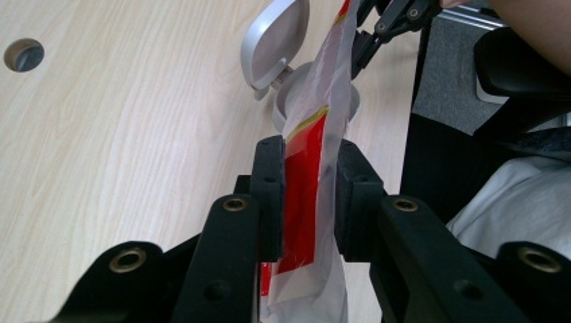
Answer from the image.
Operator: What is the depth value of the spot at pixel 24,308? Tell me briefly.
Robot: The depth is 31.3cm.
Operator: In three-dimensional space, how far apart are the spot at pixel 209,272 and the spot at pixel 74,141? Tell me briefly.
Robot: 39.1cm or so.
Operator: What's the distance between the spot at pixel 476,135 and the spot at pixel 80,93? Tell me briefly.
Robot: Around 62.1cm, point to point.
Operator: Say the depth of the spot at pixel 74,141. Tell me briefly.
Robot: Depth: 35.7cm.
Operator: Where along the depth axis is the spot at pixel 80,93, counting from the camera? Tell me briefly.
Robot: 37.2cm from the camera.
Operator: Estimate the camera's range to the spot at pixel 209,272. Tell me briefly.
Robot: The depth is 5.5cm.
